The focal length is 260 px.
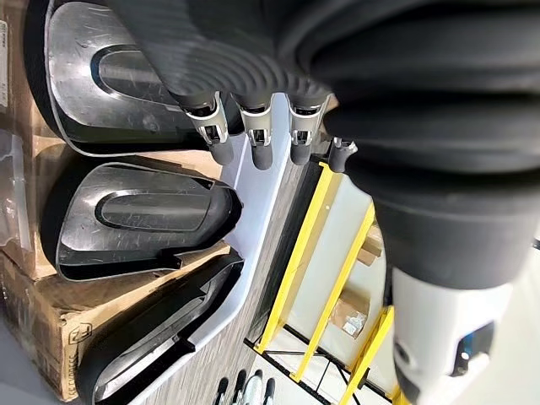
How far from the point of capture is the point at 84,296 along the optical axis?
30.9 centimetres

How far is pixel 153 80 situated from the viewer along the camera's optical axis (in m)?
0.272

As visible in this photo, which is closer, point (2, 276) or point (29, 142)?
point (29, 142)

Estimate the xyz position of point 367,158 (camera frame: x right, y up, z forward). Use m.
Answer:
(0.022, 0.014, 0.063)

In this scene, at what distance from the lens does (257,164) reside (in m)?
0.189

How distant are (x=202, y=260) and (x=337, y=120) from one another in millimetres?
411

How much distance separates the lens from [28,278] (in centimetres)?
30.4

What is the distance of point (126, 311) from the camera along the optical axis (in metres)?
0.346

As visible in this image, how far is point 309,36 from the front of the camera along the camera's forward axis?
5.4 cm

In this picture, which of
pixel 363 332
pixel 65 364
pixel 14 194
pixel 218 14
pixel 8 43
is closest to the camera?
pixel 218 14

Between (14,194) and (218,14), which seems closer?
(218,14)

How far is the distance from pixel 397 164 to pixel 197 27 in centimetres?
6.0

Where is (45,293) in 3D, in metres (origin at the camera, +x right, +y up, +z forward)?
(-0.259, -0.085, 0.297)

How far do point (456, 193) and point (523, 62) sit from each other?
21mm

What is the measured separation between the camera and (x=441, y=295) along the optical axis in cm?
5.8

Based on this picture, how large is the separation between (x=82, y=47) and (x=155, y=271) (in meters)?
0.269

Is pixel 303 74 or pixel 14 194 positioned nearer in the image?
pixel 303 74

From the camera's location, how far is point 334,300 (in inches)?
51.73

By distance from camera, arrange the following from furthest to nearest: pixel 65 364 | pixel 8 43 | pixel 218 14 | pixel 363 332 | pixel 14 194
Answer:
pixel 363 332
pixel 65 364
pixel 14 194
pixel 8 43
pixel 218 14

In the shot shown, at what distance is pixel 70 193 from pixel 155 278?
167 mm

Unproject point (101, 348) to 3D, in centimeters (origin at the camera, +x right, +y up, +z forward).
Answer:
(-21.3, -15.9, 32.3)

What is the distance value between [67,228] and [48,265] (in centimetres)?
5.7

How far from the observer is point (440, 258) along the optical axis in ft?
0.179
